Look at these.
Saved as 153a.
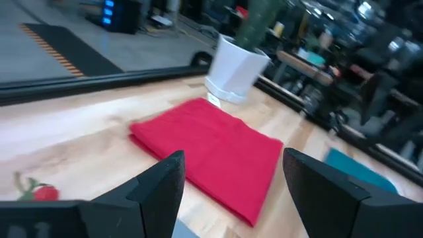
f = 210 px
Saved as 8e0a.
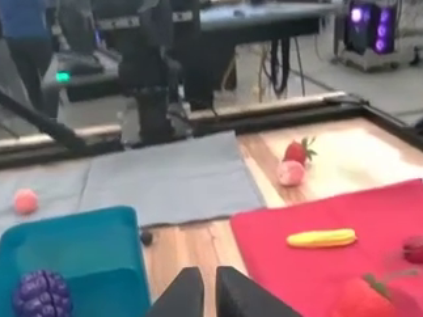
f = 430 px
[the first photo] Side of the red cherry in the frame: left.
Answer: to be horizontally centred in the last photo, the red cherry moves left.
